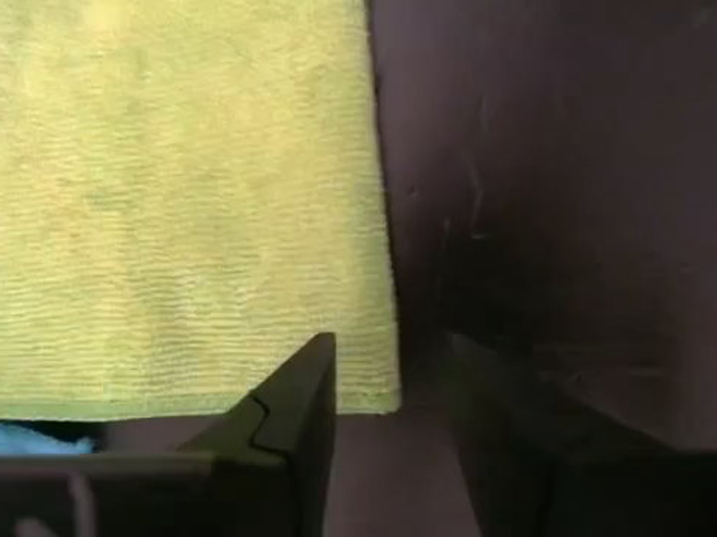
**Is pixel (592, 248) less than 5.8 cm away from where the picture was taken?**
No

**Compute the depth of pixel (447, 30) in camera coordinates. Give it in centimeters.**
11.6 cm

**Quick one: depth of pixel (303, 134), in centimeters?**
12.2 cm

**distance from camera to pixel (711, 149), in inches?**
4.3 in

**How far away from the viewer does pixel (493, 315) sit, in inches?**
4.7 in

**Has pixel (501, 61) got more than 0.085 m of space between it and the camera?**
Yes

